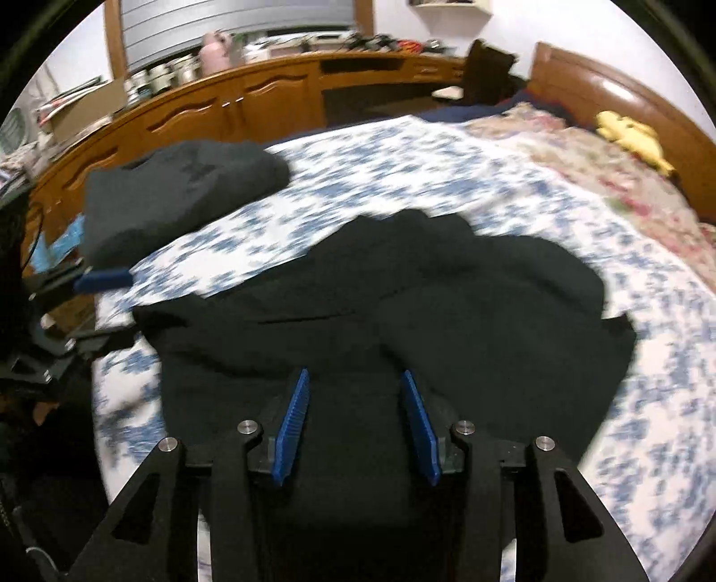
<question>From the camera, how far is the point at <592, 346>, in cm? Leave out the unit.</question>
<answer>15.8</answer>
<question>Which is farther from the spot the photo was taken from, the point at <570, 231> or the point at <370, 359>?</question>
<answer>point at <570, 231></answer>
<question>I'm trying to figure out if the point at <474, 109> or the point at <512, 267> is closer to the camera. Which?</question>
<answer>point at <512, 267></answer>
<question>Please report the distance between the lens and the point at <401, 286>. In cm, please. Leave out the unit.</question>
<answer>19.7</answer>
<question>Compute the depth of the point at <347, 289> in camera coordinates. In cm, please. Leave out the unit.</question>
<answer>19.4</answer>
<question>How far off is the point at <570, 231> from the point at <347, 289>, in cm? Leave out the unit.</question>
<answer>30.5</answer>
